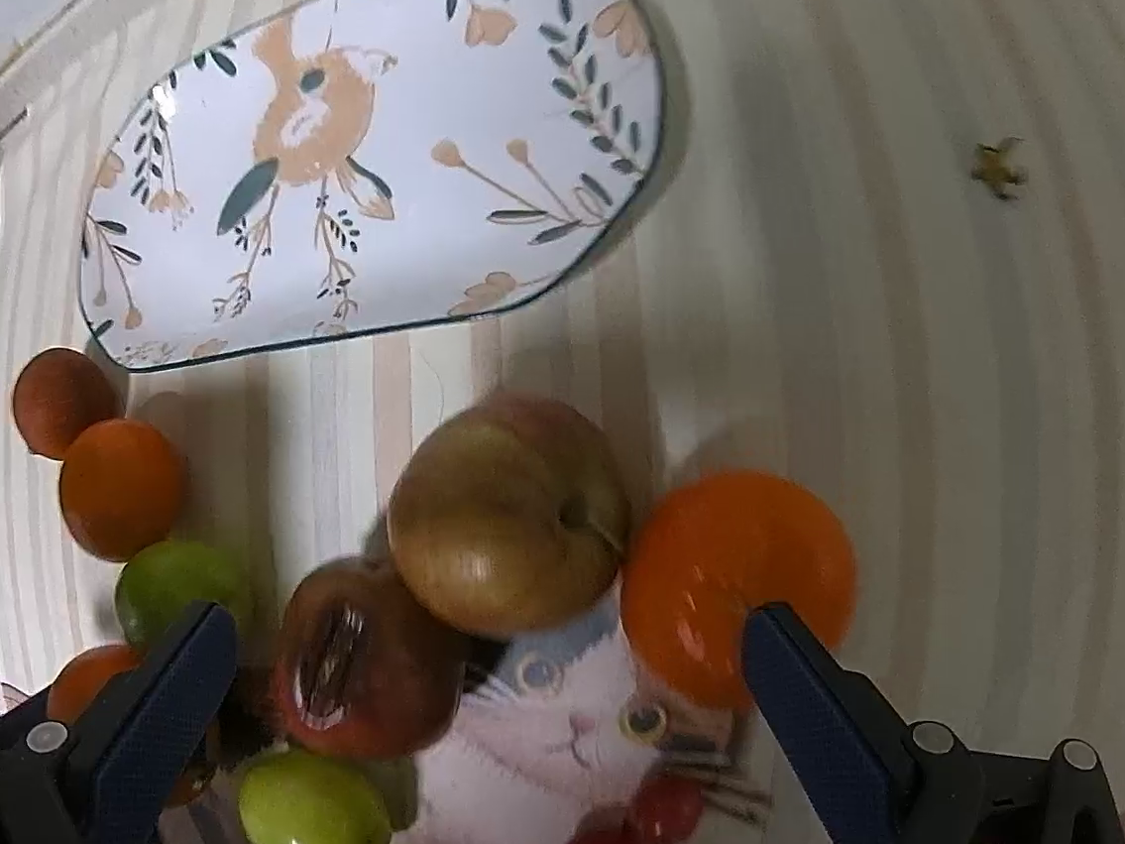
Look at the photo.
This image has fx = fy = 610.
After turning the printed photo 180 degrees, which side of the red apple at 364,670 is the orange at 731,581 on, left or right?
A: left B: right
Answer: A
If this photo were flipped vertically, which side of the orange at 731,581 would the light green apple at 314,819 appear on, left or right?
A: left B: right
Answer: A
Slicing the image top to bottom at a point between the yellowish apple at 507,517 and the light green apple at 314,819, would the yellowish apple at 507,517 be in the right or left half?
A: left B: right
Answer: B
Treated as a south-up map, would the light green apple at 314,819 lie to the north of the orange at 731,581?
A: yes B: no
Answer: A
If a claw at its widest opening fit the yellowish apple at 507,517 with no room to spare, could it pick up the floral oval plate at 393,155?
A: yes B: no
Answer: B
